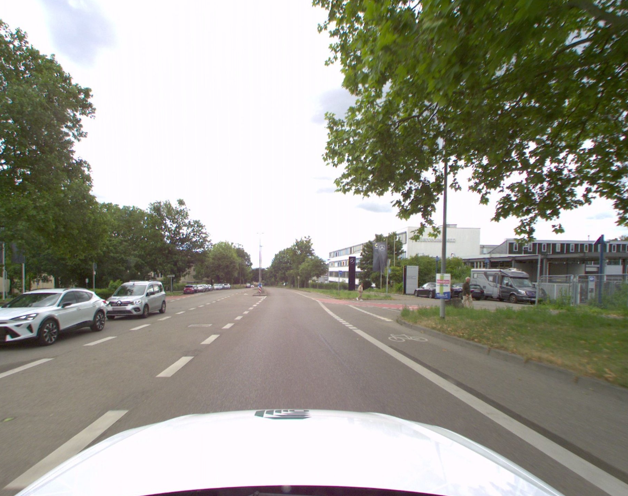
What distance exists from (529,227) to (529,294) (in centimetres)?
2011

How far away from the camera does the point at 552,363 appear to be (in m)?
5.81

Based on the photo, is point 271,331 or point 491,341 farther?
point 271,331

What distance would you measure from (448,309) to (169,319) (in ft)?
37.0

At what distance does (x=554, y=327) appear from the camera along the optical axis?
9140mm

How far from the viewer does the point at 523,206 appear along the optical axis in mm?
11073

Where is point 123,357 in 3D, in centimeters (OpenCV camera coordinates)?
(-406, 227, 644)

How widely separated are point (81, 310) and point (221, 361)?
6442mm

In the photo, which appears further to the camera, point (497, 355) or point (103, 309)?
point (103, 309)

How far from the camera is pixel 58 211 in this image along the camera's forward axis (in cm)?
1579

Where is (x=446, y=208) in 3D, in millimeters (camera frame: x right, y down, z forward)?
(4318, -1256, 11920)

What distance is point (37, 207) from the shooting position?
16159mm

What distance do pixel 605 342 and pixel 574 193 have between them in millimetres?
5971

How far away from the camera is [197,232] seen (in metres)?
55.2

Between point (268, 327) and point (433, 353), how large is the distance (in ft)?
19.0

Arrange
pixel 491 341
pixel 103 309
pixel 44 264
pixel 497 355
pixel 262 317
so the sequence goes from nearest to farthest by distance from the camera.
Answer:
pixel 497 355, pixel 491 341, pixel 103 309, pixel 262 317, pixel 44 264

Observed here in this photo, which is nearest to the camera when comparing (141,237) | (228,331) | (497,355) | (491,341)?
(497,355)

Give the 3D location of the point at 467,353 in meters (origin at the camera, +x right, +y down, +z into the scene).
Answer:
(3.17, 2.21, 7.20)

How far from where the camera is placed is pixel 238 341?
27.1 feet

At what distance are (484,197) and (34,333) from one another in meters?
13.3

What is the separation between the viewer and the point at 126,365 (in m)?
5.80

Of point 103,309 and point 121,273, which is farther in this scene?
point 121,273

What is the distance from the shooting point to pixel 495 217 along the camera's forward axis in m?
10.8
